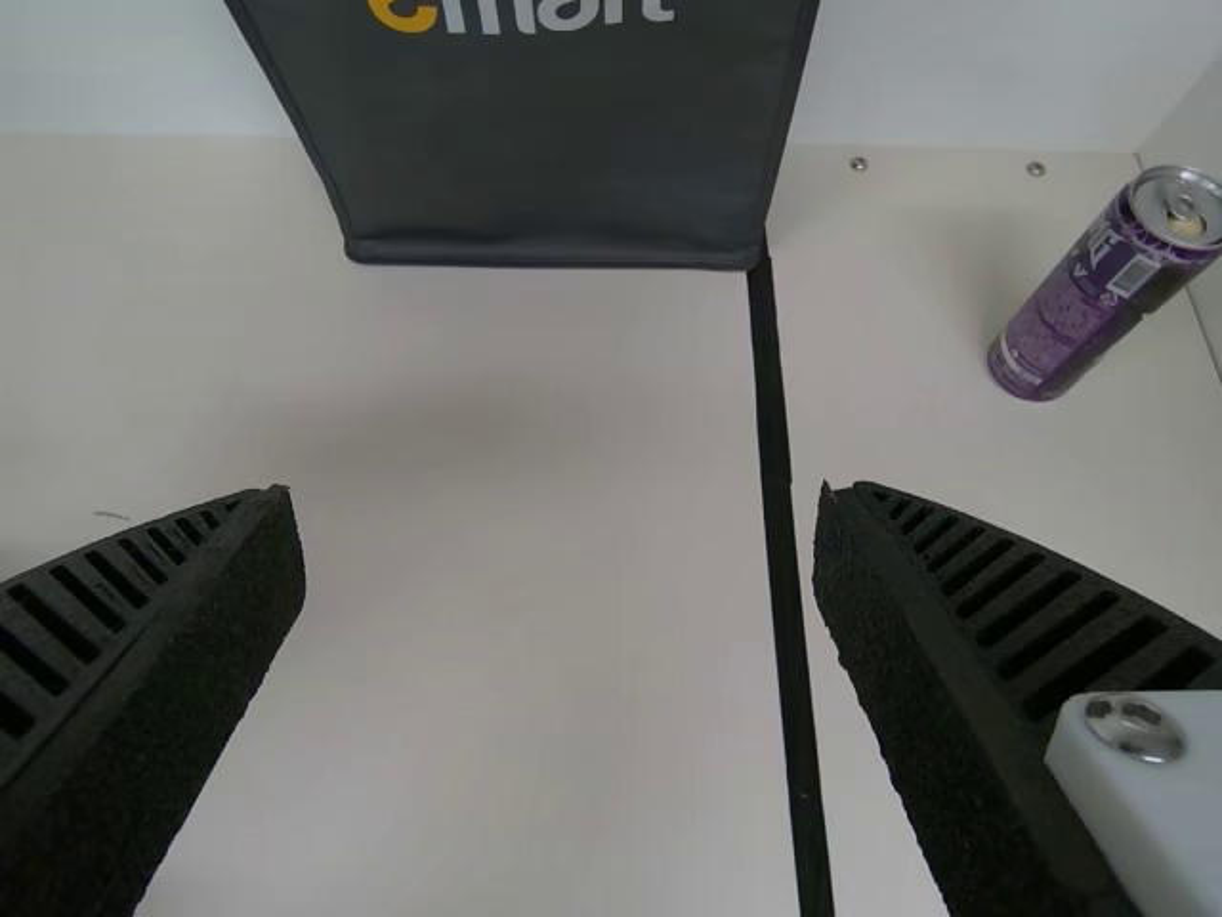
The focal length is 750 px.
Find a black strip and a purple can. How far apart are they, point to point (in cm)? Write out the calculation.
Black strip: at (812, 864), depth ~ 38.2 cm
Purple can: at (1156, 237), depth ~ 36.8 cm
Offset across the image ~ 35.9 cm
Depth offset = 38.2 - 36.8 = 1.4 cm
Straight-line distance = sqrt(offset across the image**2 + depth offset**2) = sqrt(35.9**2 + 1.4**2) = 35.9 cm
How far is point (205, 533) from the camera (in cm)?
9.7
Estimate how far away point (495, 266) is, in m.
0.530
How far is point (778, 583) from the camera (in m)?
0.442
